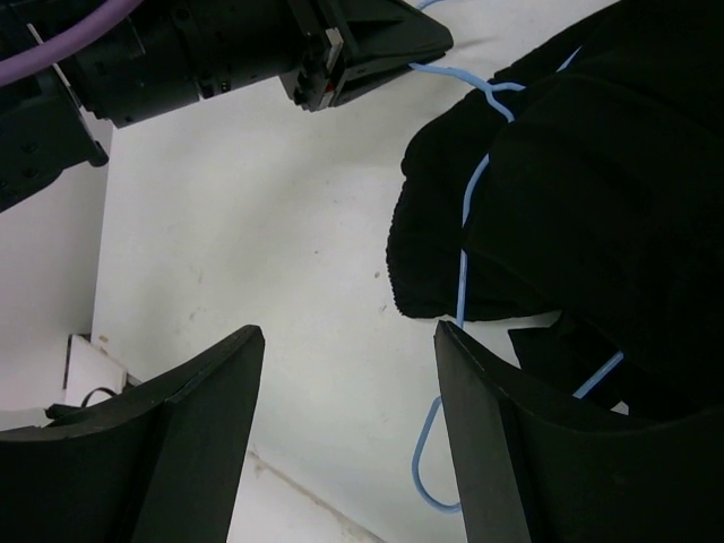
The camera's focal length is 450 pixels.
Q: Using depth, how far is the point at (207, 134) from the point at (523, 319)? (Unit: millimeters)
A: Roughly 410 mm.
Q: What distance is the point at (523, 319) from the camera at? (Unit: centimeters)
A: Roughly 28.9 cm.
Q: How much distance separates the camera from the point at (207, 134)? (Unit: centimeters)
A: Roughly 51.4 cm.
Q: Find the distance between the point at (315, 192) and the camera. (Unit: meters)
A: Roughly 0.407 m.
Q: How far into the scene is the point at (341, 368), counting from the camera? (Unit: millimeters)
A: Roughly 383 mm.
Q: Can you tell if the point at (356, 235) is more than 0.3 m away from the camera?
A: Yes.
